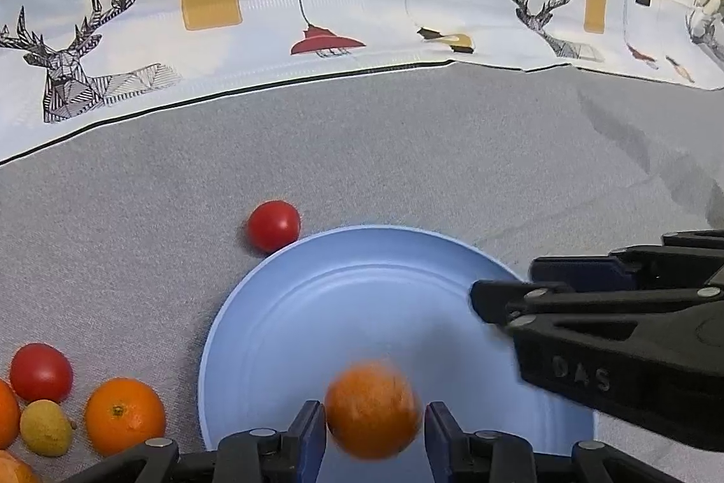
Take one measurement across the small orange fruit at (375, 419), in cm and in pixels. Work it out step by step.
Physical size ≈ 3.1 cm
Endpoints: (349, 368), (394, 454)
Size in pixels = √((394 - 349)² + (454 - 368)²) = 97 px
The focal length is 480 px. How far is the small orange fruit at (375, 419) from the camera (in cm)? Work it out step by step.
Depth = focal length × physical size / size in pixels = 480 × 3.1 / 97 = 15.3 cm
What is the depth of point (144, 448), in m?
0.087
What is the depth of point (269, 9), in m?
0.432
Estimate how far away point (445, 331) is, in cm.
27.2
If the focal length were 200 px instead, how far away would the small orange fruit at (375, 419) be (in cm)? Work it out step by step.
Depth = focal length × physical size / size in pixels = 200 × 3.1 / 97 = 6.4 cm
